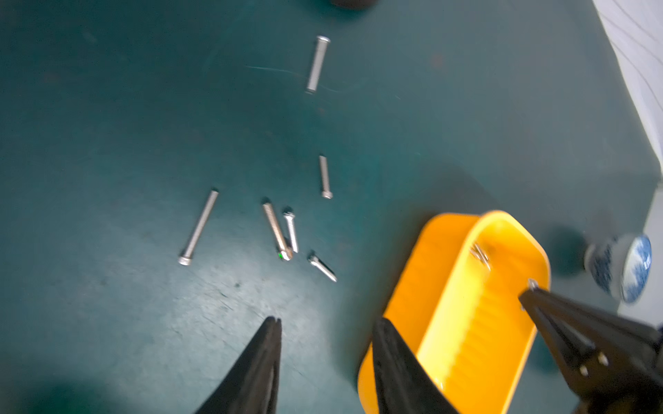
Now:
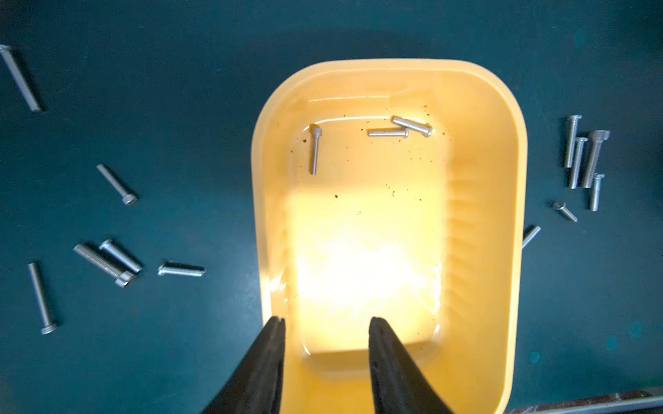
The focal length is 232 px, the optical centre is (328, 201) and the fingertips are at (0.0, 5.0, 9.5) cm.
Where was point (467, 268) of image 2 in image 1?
[476, 356]
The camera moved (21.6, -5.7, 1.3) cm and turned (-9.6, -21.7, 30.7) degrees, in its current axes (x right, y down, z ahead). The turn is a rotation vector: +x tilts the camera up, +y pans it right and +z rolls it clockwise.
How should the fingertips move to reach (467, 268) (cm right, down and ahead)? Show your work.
Same point in image 1: (476, 356)
Lens distortion: small
Corrected for the turn = (476, 356) rotated by (9.6, 21.7, -30.7) degrees = (711, 207)
Parallax in x = 711 − 467 = 244 px
Pixels from centre = 711 − 328 = 383 px
Depth = (focal length × move right − pixels from centre × move ahead) ÷ parallax = (232 × 21.6 − 383 × 1.3) ÷ 244 = (5011.2 − 497.9) ÷ 244 = 4513.3 ÷ 244 = 18.5 cm
Right of the camera ≈ 11.1 cm
Down from the camera ≈ 5.1 cm
Offset = (right, down, depth) − fingertips = (11.1, 5.1, 18.5) − (0.0, 5.0, 9.5) = (11.1, 0.1, 9.0) cm
Between the fingers? no
